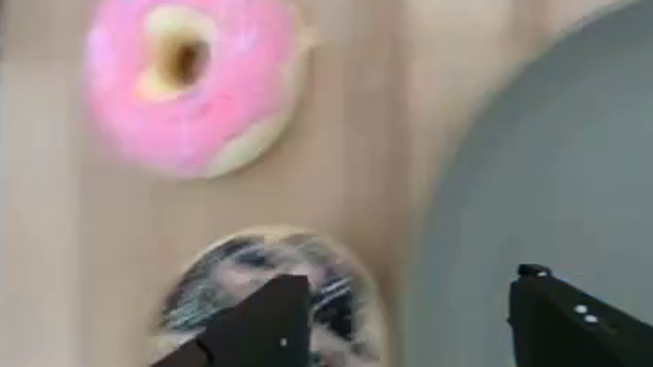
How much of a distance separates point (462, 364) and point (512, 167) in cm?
6.7

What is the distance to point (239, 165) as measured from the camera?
21.5 cm

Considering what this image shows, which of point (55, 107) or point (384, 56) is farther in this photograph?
point (55, 107)

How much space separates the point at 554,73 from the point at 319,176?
89mm

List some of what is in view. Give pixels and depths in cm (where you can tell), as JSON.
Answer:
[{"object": "dark chocolate sprinkled ring donut", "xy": [340, 333]}, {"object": "round grey plate", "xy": [623, 147], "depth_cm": 18.2}]

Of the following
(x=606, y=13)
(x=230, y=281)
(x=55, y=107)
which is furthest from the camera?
(x=55, y=107)

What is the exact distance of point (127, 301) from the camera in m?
0.239

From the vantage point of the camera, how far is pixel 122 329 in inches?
9.40

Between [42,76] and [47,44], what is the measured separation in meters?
0.014

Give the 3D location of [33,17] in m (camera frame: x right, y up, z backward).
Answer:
(-0.128, 0.073, -0.260)

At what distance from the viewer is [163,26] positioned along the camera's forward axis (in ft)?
0.684

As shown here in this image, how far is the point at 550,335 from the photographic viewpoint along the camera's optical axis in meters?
0.081

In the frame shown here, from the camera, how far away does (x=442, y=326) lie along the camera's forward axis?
7.59 inches

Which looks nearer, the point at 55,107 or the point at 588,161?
the point at 588,161

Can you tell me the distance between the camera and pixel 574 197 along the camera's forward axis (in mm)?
186

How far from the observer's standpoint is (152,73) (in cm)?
21.1

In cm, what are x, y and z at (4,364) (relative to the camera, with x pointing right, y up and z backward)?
(-13.8, -7.8, -25.5)

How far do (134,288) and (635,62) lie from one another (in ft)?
0.657
